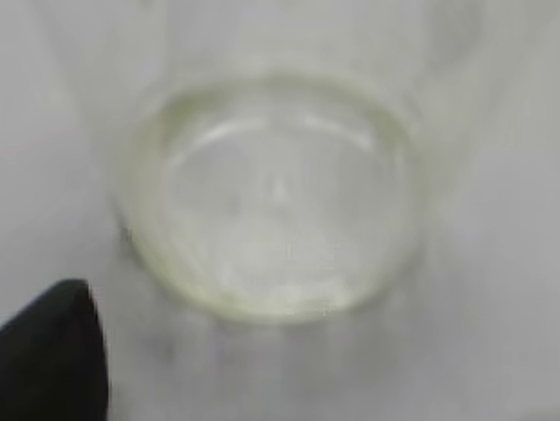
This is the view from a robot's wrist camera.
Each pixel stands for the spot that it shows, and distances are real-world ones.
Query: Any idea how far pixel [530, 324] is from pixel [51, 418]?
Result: 80 millimeters
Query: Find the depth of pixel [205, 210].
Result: 150 millimeters
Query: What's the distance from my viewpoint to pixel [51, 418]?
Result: 102 millimeters
